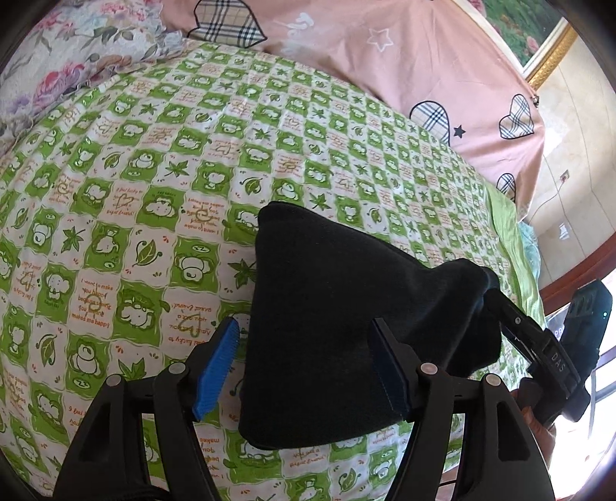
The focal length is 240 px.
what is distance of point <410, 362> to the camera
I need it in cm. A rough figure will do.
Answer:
About 8 cm.
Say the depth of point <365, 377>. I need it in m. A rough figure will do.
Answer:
About 0.12 m.
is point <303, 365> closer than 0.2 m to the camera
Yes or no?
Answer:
Yes.
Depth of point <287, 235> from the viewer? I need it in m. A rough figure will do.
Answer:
About 0.15 m.
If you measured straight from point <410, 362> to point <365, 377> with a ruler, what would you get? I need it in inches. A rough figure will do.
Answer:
About 2 in.
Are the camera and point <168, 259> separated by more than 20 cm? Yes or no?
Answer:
No.
